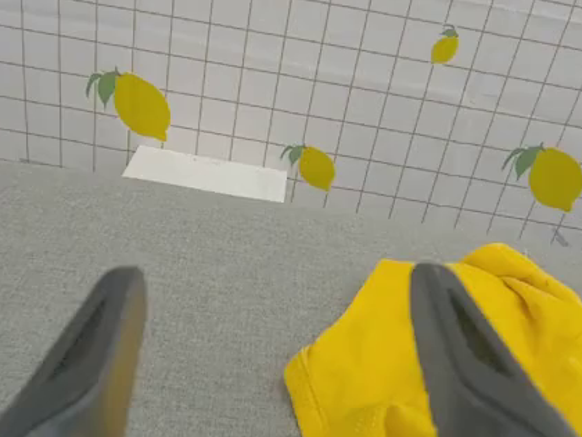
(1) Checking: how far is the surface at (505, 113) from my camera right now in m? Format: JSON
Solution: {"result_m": 0.920}
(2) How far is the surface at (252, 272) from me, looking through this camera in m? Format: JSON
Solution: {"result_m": 0.368}
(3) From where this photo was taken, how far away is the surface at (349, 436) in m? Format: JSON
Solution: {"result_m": 0.237}
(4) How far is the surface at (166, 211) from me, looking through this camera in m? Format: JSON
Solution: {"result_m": 0.421}
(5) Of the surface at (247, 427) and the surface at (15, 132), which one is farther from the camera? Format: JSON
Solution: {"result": "surface at (15, 132)"}
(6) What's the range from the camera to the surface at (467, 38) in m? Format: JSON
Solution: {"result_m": 0.871}
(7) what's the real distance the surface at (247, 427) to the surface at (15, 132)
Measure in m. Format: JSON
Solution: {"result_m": 0.812}
